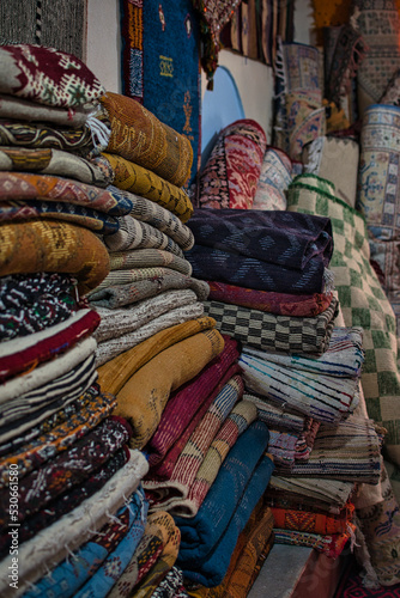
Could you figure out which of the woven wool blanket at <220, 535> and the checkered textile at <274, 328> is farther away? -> The checkered textile
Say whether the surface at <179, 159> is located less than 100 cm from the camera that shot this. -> No
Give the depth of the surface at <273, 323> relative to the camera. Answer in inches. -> 112.9 in
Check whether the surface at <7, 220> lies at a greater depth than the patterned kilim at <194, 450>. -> No
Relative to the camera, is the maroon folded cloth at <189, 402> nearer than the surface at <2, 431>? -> No
